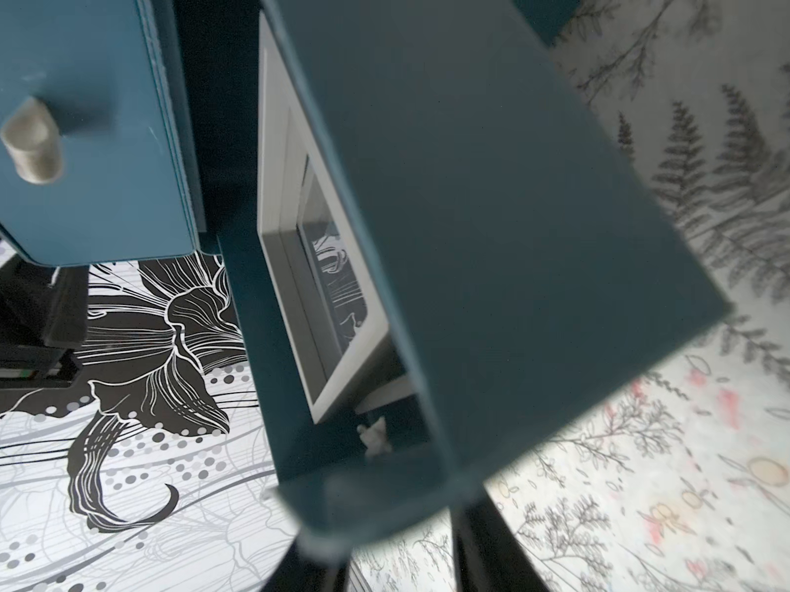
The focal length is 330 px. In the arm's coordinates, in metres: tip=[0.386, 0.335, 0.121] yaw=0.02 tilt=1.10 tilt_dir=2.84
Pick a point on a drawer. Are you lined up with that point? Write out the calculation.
Drawer: at (72, 54)
Where the gripper would land if lowered vertically: (618, 400)
Offset right in the picture ~ -0.073 m
Offset up in the picture ~ 0.115 m
Picture right, in the arm's axes = (cos(yaw), sin(yaw)) = (cos(0.02), sin(0.02)) = (1.000, 0.020)
Picture up, in the arm's axes = (-sin(yaw), cos(yaw)) = (-0.020, 1.000)
Move = offset right * picture right + offset up * picture up = -0.073 * (1.000, 0.020) + 0.115 * (-0.020, 1.000) = (-0.075, 0.114) m
Target = tip + move = (0.386, 0.335) + (-0.075, 0.114) = (0.311, 0.449) m
Distance to move = sqrt((-0.075)**2 + 0.114**2) = 0.136 m
Lined up (within 0.02 m)? 0.136 >= 0.02, so no
